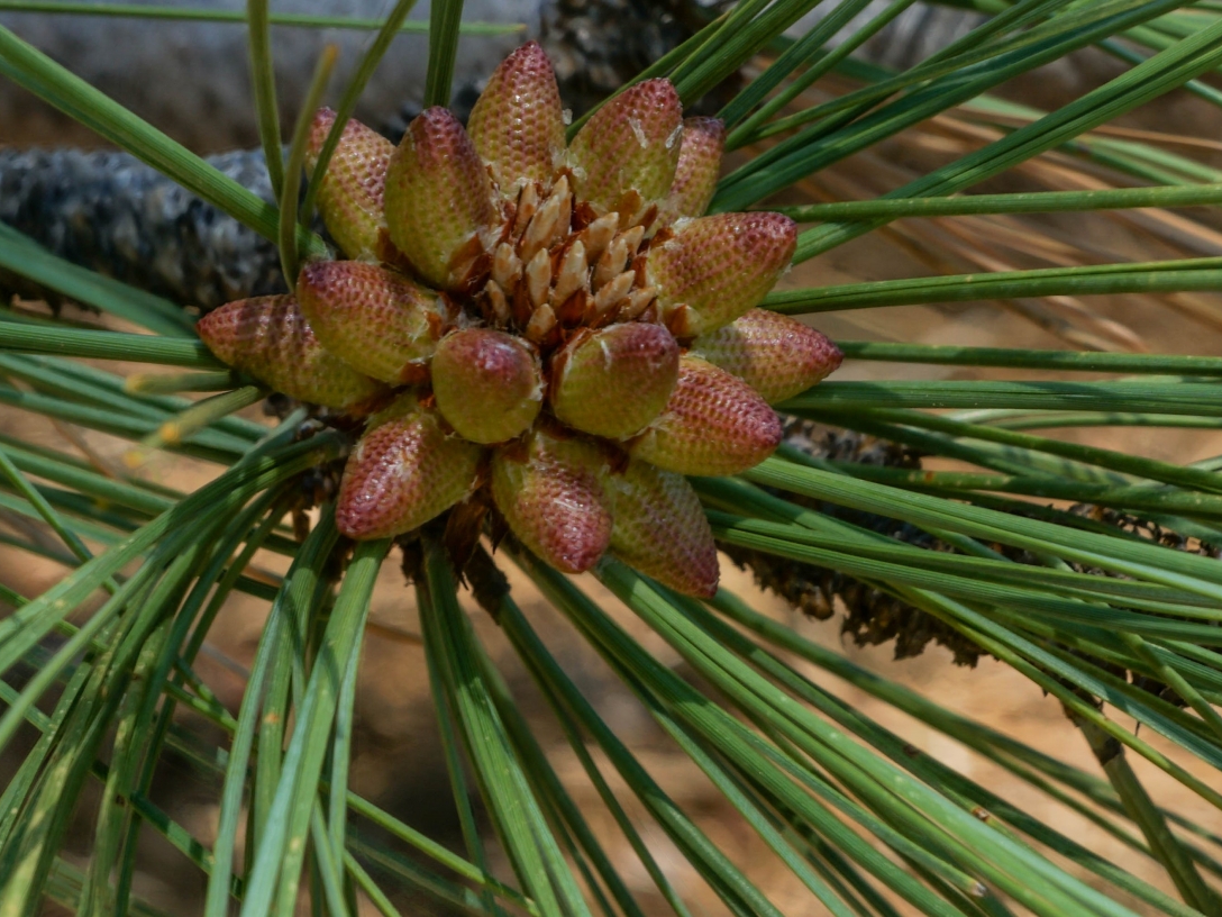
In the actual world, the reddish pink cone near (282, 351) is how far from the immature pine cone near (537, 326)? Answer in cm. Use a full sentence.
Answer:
Taking depth into account, the reddish pink cone near (282, 351) and the immature pine cone near (537, 326) are 2.9 cm apart.
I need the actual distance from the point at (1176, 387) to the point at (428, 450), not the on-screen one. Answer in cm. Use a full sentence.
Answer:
Taking depth into account, the point at (1176, 387) and the point at (428, 450) are 8.7 cm apart.
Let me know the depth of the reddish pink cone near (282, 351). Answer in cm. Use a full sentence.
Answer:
The camera depth at the reddish pink cone near (282, 351) is 15.6 cm.
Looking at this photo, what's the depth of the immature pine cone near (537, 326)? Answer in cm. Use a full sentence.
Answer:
In this image, the depth of the immature pine cone near (537, 326) is roughly 15.7 cm.
